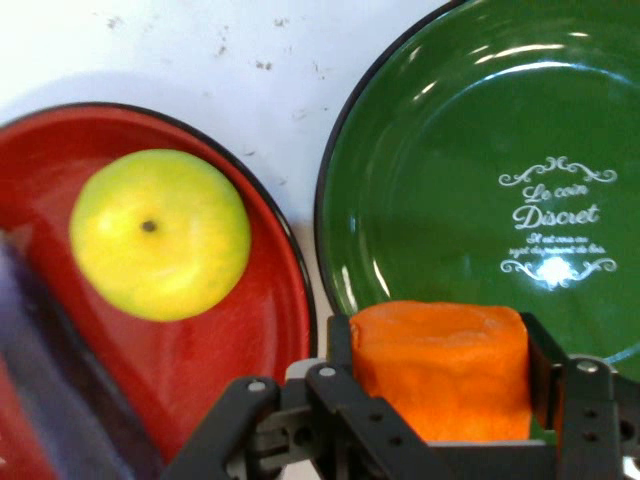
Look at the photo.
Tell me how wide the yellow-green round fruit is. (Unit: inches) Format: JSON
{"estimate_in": 3.1}

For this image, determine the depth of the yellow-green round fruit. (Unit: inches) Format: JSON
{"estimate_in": 10.6}

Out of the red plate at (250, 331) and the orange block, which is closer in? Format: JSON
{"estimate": "orange block"}

